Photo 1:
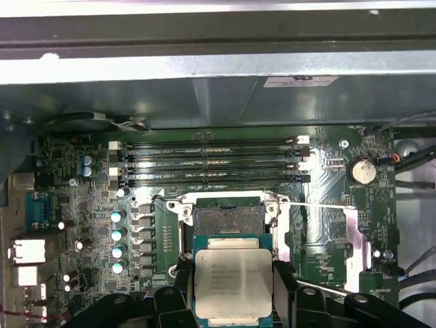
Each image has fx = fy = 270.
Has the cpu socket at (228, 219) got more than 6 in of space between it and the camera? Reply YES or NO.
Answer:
YES
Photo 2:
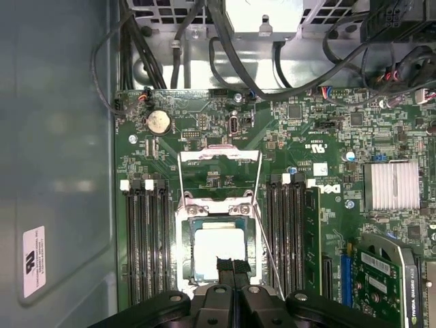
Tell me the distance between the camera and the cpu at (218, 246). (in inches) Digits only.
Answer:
9.3
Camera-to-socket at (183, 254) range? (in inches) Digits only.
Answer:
9.5
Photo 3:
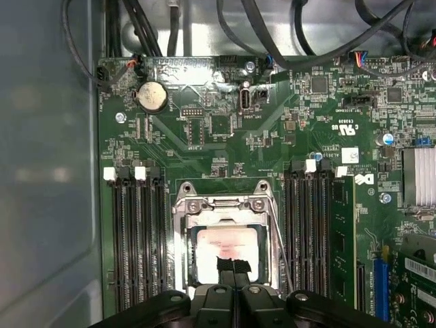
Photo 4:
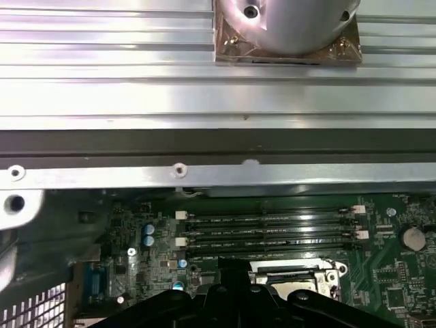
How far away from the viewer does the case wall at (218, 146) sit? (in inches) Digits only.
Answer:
3.5
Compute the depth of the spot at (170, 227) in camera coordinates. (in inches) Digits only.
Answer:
9.1
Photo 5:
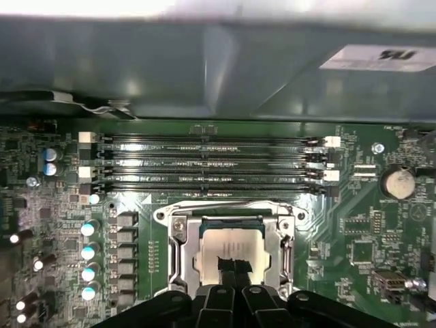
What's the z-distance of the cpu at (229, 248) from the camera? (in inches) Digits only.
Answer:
6.9
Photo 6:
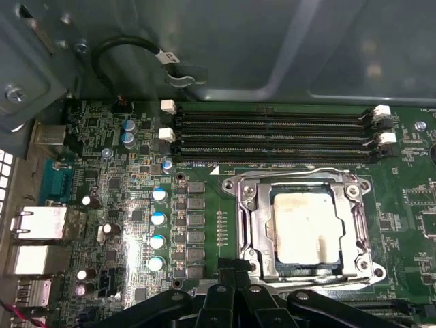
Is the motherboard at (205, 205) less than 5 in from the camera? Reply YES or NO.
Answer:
NO
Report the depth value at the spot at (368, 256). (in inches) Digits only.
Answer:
6.7
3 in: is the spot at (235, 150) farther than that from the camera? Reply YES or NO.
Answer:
YES
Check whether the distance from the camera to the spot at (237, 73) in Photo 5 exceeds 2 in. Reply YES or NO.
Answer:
YES
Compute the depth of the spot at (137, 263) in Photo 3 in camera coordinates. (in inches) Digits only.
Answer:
7.7
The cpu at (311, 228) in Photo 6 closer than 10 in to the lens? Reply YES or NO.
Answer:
YES
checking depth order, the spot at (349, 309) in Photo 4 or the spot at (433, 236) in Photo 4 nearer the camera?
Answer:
spot at (349, 309) in Photo 4
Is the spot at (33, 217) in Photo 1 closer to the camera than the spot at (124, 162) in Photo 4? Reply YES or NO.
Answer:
NO
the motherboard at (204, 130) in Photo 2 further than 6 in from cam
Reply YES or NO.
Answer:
YES
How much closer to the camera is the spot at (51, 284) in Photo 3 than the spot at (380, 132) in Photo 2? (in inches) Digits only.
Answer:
4.5
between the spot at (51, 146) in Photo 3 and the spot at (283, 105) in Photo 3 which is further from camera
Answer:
spot at (283, 105) in Photo 3
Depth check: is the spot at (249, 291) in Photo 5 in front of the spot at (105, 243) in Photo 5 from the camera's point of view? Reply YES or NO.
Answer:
YES
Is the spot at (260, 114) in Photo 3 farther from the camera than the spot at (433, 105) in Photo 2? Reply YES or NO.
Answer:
NO
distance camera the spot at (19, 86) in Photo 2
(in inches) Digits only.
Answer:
4.9
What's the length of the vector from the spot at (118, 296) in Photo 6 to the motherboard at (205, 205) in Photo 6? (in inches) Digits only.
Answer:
3.0
